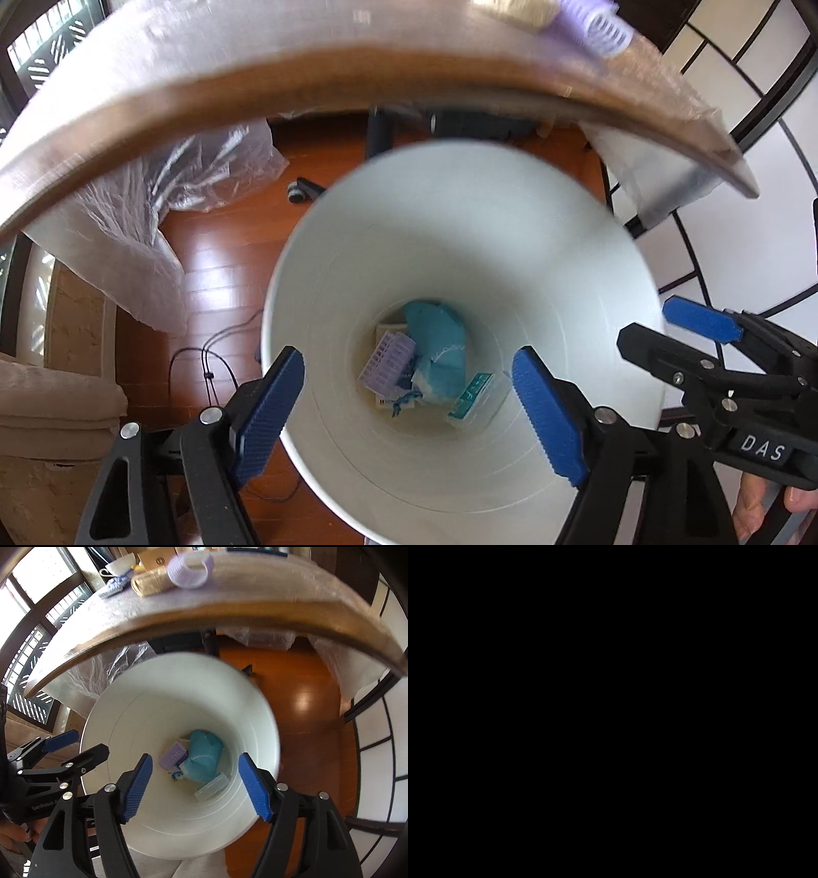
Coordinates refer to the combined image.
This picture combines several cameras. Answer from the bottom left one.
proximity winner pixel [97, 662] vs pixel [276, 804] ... Pixel [276, 804].
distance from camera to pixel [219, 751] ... 380mm.
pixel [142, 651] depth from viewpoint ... 590mm.
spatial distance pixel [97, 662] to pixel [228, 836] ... 658mm.
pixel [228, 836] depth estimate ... 128mm.
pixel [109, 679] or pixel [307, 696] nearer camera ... Pixel [109, 679].
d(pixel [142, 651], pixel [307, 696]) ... 993mm.
